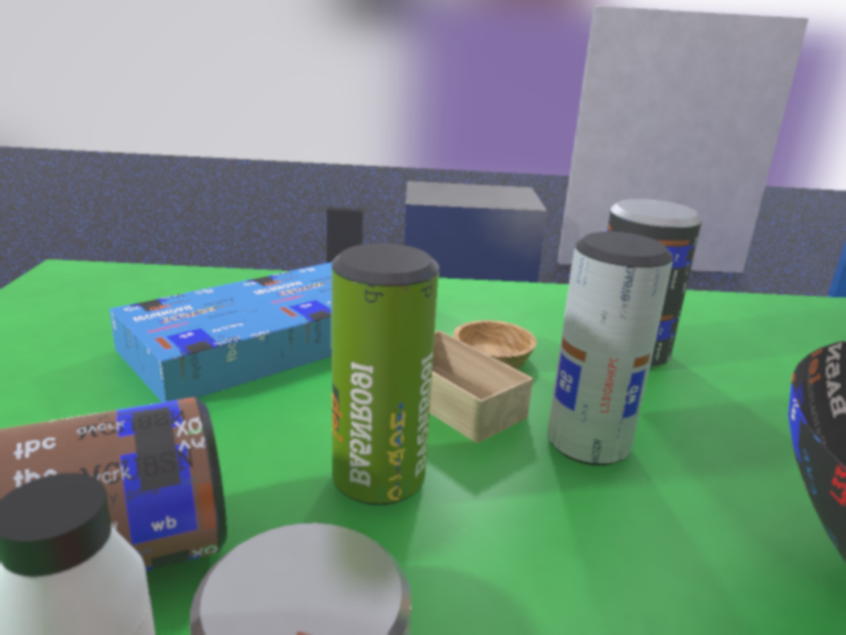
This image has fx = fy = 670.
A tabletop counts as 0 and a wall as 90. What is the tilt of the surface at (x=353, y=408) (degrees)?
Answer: 90
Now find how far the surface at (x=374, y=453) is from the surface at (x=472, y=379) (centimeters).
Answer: 15.4
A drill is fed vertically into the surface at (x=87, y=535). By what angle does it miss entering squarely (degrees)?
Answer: 90
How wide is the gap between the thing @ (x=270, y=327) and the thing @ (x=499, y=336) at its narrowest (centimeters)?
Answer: 4.8
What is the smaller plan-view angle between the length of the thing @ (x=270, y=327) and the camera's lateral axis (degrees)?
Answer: 40
